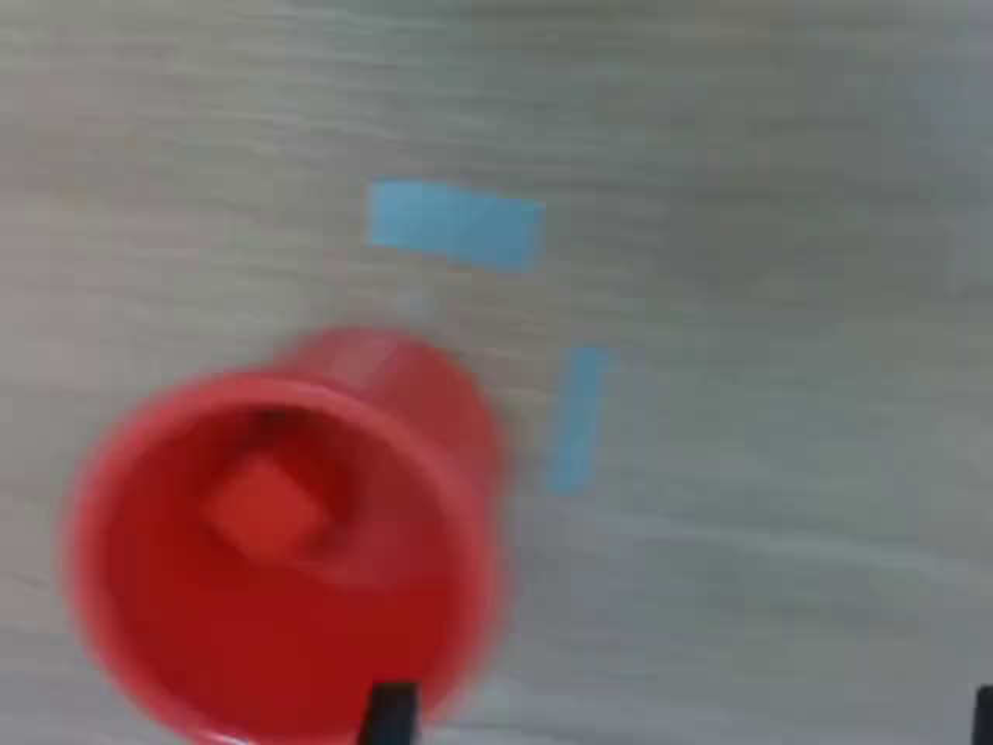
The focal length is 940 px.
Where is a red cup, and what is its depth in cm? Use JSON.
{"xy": [284, 550], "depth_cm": 24.6}
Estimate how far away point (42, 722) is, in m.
0.32
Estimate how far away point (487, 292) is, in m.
0.25
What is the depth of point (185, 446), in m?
0.23
